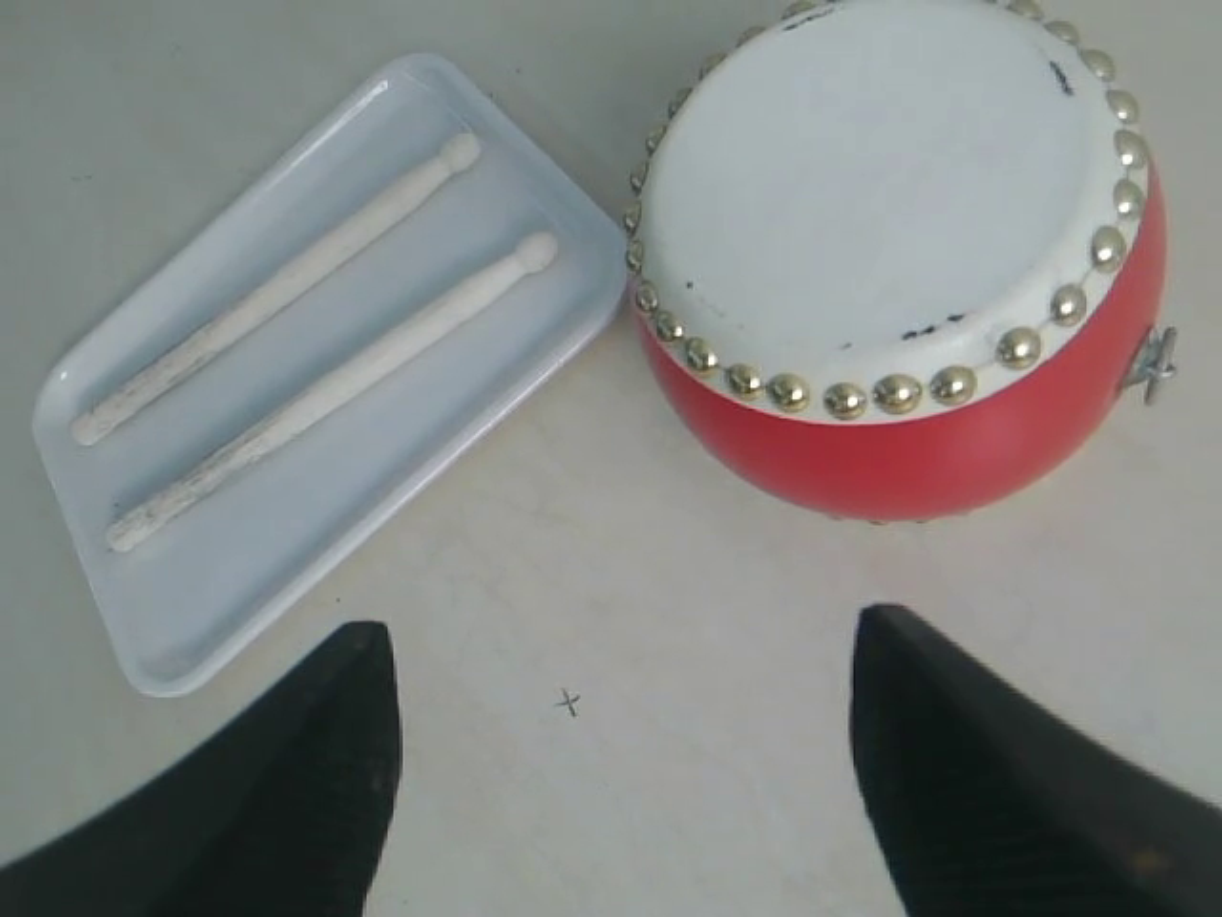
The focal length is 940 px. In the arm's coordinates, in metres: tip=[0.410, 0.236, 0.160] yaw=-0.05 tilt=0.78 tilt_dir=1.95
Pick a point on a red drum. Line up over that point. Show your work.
Red drum: at (898, 258)
Where the gripper would land: (834, 726)
Offset right in the image ≈ 0.035 m
Offset up in the image ≈ 0.096 m
Image right, in the arm's axes = (cos(yaw), sin(yaw)) = (cos(-0.05), sin(-0.05)) = (0.999, -0.050)
Image up, in the arm's axes = (-sin(yaw), cos(yaw)) = (0.050, 0.999)
Move = offset right × image right + offset up × image up = 0.035 × (0.999, -0.050) + 0.096 × (0.050, 0.999) = (0.040, 0.094) m
Target = tip + move = (0.410, 0.236) + (0.040, 0.094) = (0.450, 0.330) m
Distance to move = √(0.040² + 0.094²) = 0.102 m
Already lined up (within 0.02 m)? 0.102 ≥ 0.02, so no
